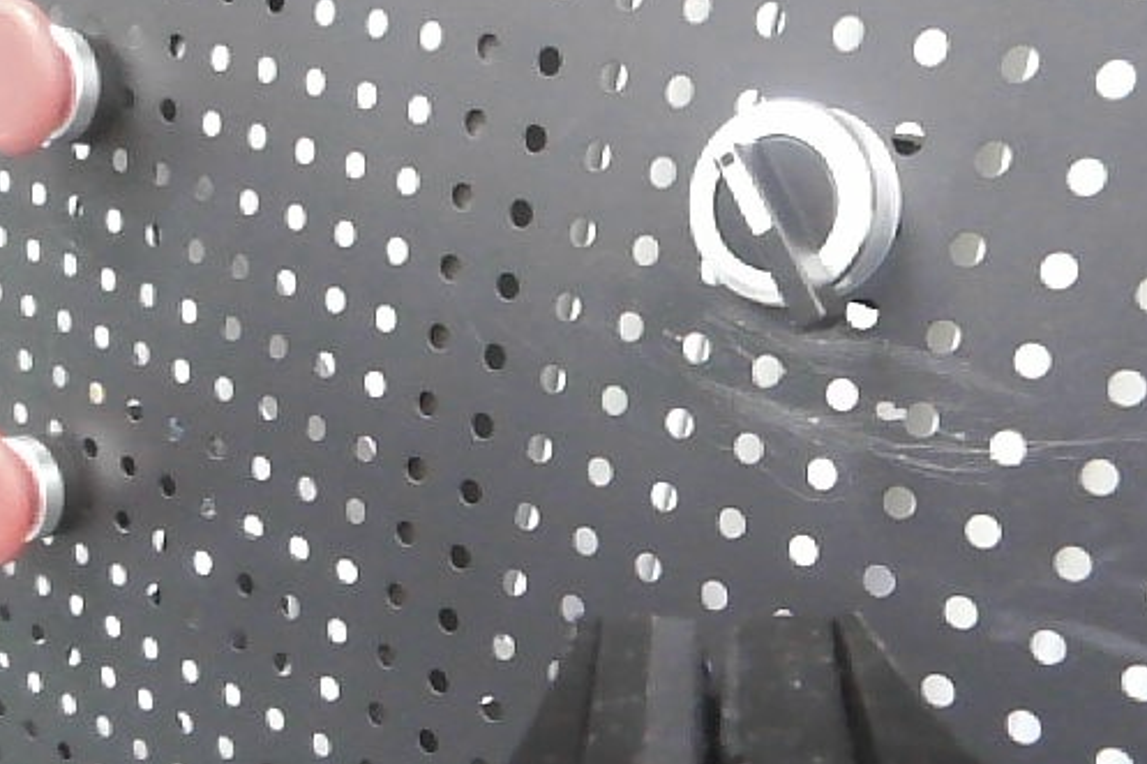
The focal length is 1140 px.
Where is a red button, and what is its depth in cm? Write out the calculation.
Location: (26, 75)
Opposite edges: (26, 1), (26, 153)
Apparent size = 153 - 1 = 152 px
Real size ≈ 4.1 cm
Depth = focal length * real size / apparent size = 1140 * 4.1 / 152 = 30.8 cm
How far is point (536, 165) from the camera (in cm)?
24.9
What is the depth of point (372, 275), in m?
0.271
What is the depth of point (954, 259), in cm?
21.2
